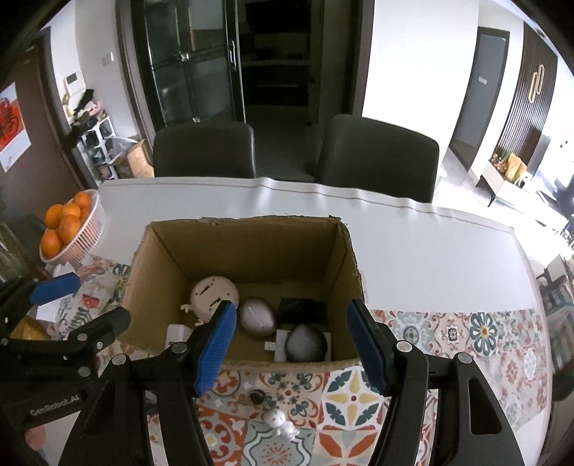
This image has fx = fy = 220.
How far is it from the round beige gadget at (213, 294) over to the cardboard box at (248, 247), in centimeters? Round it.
About 9 centimeters
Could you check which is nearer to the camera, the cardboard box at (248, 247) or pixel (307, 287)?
The cardboard box at (248, 247)
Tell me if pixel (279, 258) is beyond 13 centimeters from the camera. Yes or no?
Yes
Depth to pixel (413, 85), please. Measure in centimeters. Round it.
About 81 centimeters
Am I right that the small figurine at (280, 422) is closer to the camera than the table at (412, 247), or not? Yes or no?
Yes
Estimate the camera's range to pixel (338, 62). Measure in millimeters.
About 961 millimeters
